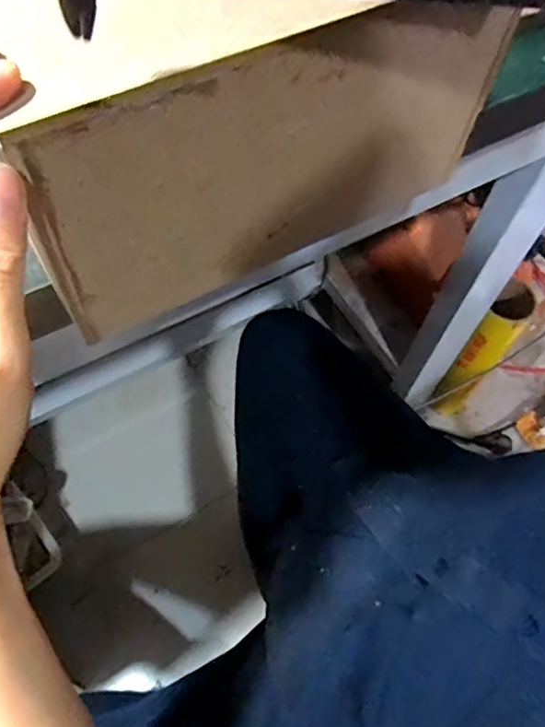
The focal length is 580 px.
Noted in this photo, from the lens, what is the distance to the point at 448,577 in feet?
1.32

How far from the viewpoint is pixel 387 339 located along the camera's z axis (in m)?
0.98

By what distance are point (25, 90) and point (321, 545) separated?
1.404ft

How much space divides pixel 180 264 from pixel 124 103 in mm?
89

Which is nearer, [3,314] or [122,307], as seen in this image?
[3,314]

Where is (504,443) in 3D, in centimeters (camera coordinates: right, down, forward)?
(41.6, 14.4, 104.0)

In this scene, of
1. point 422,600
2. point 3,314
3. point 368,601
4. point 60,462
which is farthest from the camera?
point 60,462

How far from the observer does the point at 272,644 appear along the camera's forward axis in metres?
0.45

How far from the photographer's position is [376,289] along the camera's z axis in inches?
39.55

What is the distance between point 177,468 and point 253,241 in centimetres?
78.7

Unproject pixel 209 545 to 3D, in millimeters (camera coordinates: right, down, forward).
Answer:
(-108, 311, 977)

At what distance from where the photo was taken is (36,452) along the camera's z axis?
38.74 inches

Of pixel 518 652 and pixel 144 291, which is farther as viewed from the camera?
pixel 518 652

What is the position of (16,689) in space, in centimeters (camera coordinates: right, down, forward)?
(-10.1, 12.8, 22.2)

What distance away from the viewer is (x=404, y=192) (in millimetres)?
317

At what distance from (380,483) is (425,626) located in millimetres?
164

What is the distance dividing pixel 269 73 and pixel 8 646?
237 mm

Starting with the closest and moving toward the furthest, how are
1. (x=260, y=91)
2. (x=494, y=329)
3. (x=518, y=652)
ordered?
1. (x=260, y=91)
2. (x=518, y=652)
3. (x=494, y=329)

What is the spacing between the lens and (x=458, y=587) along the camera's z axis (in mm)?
389

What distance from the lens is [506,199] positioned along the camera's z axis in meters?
0.66

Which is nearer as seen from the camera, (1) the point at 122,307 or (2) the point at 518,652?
(1) the point at 122,307

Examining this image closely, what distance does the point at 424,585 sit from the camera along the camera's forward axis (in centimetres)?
41.4

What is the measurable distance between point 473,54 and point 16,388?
0.788ft
